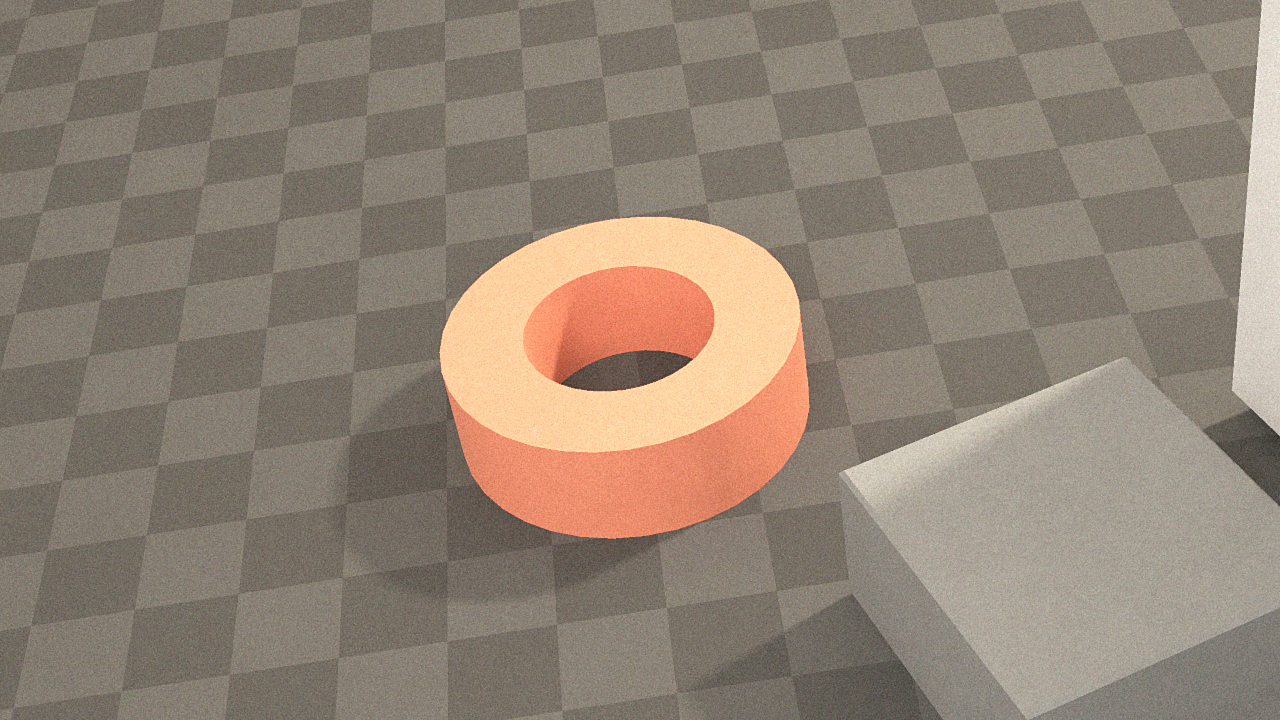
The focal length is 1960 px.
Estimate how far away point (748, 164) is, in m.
0.385
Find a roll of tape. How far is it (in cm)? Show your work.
Pixel: (643, 433)
Endpoints: (453, 412), (802, 342)
Span in the image = √((802 − 453)² + (412 − 342)²) = 356 px
True span ≈ 5.7 cm
Depth = focal length × true span / span in the image = 1960 × 5.7 / 356 = 31.4 cm
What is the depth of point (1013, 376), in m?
0.329
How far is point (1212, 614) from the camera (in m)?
0.251
